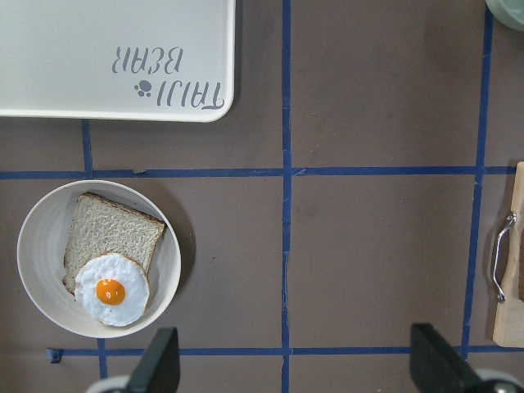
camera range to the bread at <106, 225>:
46 centimeters
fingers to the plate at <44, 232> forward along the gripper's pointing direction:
31 centimeters
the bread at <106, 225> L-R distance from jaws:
left by 20 centimeters
